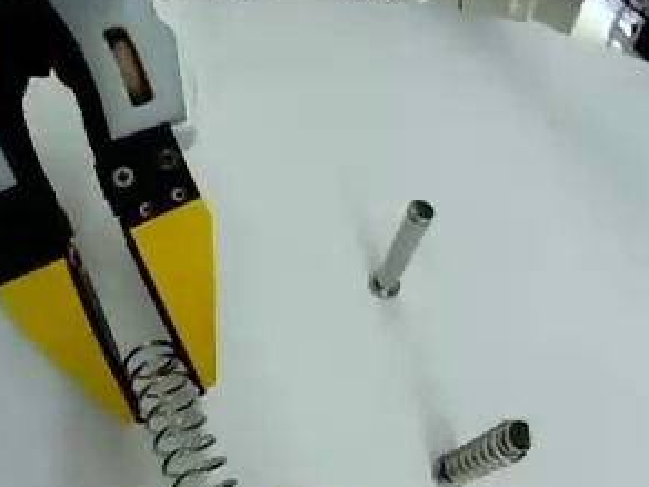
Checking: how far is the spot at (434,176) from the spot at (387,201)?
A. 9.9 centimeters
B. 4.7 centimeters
B
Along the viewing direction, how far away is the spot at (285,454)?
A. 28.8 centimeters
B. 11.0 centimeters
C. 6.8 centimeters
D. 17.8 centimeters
D
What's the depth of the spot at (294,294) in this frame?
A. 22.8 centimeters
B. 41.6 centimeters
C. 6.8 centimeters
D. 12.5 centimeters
A
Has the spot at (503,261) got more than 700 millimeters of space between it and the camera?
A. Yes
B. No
B
